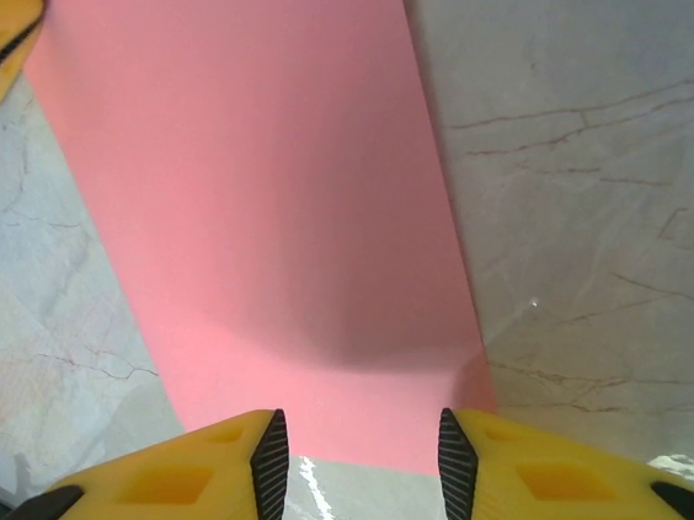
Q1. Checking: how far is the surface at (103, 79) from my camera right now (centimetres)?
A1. ~10.4 cm

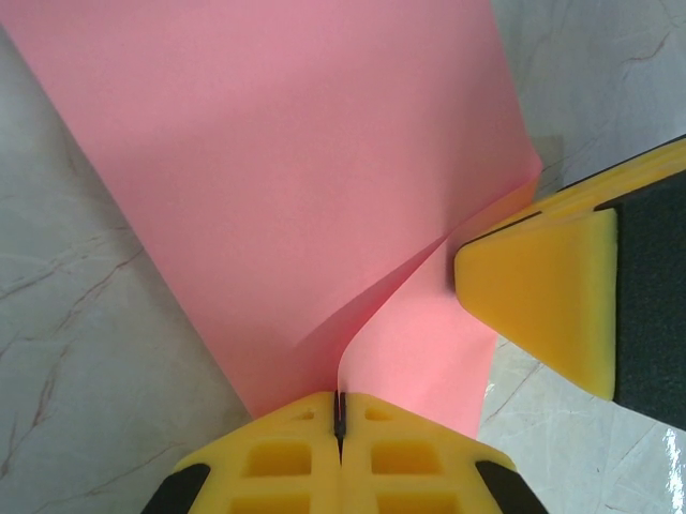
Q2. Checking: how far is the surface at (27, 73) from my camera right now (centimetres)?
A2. ~6.2 cm

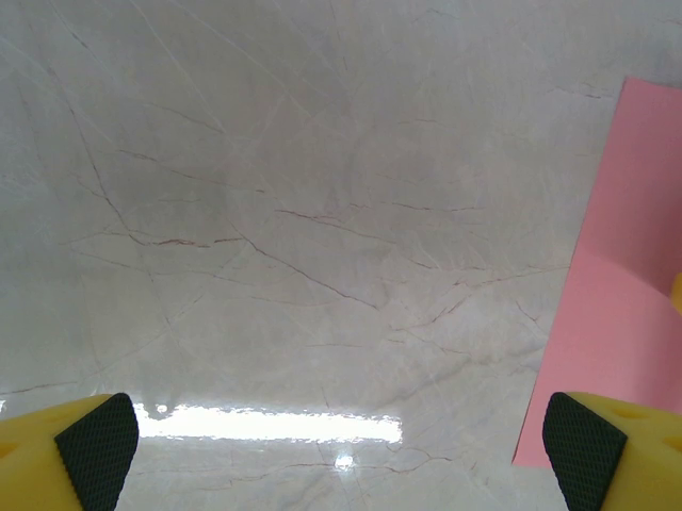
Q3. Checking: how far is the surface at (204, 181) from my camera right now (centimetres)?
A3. ~14.0 cm

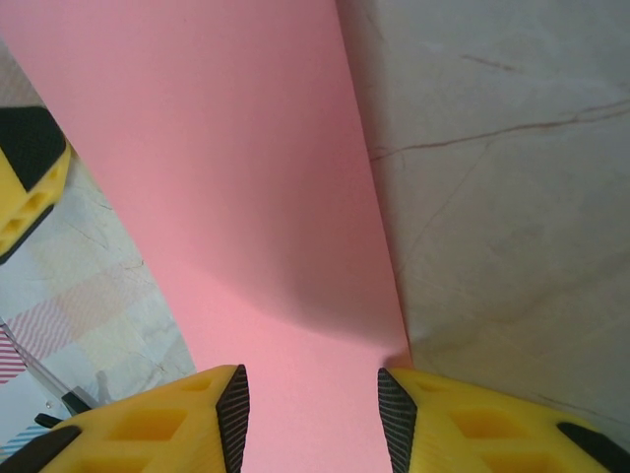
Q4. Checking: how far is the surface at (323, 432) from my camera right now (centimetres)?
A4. ~12.1 cm

